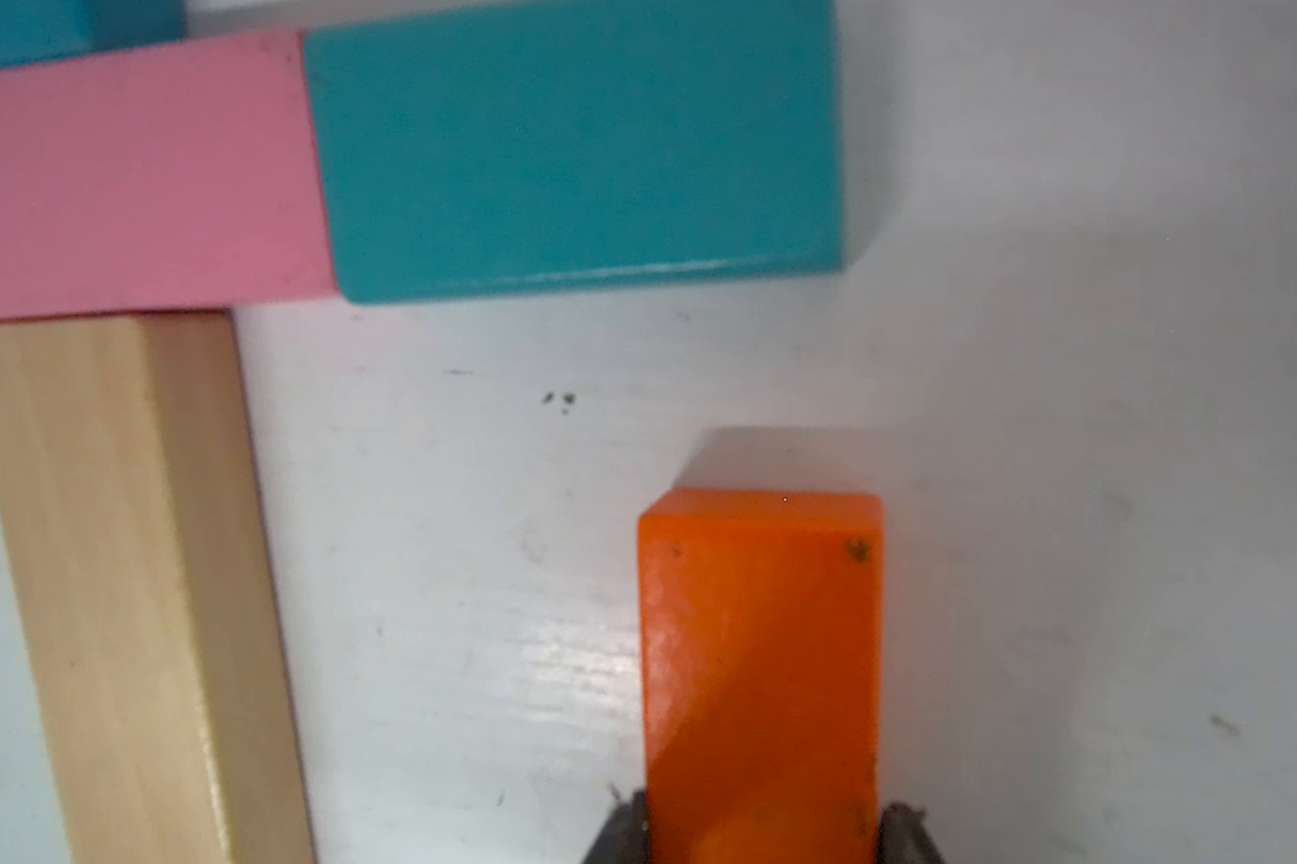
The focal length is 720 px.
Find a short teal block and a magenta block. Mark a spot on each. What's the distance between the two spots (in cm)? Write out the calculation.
Short teal block: pixel (576, 138), depth ≈ 7.9 cm
Magenta block: pixel (114, 178), depth ≈ 8.8 cm
Difference across the image ≈ 5.9 cm
Depth difference = 8.8 - 7.9 = 0.9 cm
Straight-line distance = √(difference across the image² + depth difference²) = √(5.9² + 0.9²) = 6.0 cm
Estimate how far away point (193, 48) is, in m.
0.083
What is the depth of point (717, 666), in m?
0.081
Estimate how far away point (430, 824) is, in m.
0.113
